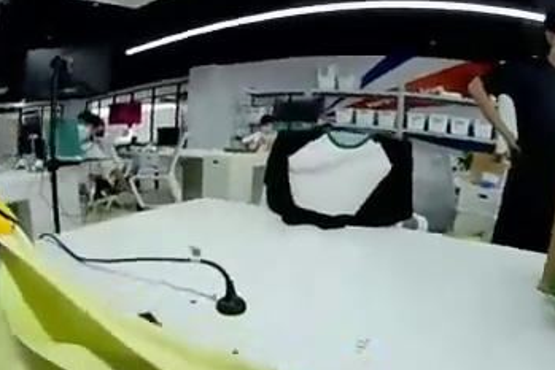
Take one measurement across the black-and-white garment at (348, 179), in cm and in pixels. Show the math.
Physical span ≈ 44.3 cm
Endpoints: (266, 179), (411, 179)
Apparent span = 411 - 266 = 145 px
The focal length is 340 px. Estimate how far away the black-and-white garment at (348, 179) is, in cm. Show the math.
Depth = focal length · physical span / apparent span = 340 · 44.3 / 145 = 103.9 cm
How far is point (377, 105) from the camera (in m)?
4.65
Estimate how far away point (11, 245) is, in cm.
23.4
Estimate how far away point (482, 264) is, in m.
0.62
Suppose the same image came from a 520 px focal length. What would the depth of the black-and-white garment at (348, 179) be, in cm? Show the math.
Depth = focal length · physical span / apparent span = 520 · 44.3 / 145 = 158.9 cm
